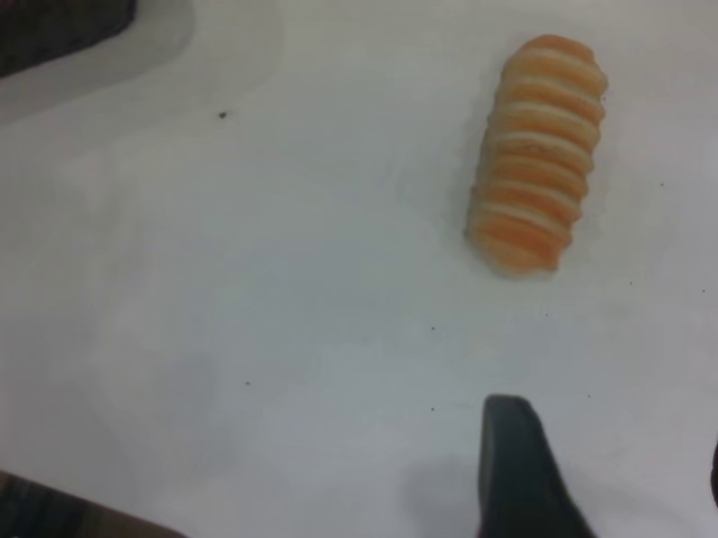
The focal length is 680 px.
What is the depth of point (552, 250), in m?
0.37
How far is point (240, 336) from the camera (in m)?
0.40
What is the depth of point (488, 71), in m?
0.44
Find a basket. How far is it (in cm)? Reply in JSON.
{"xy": [56, 27], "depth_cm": 44.5}
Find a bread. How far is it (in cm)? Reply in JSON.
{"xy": [537, 157], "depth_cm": 38.1}
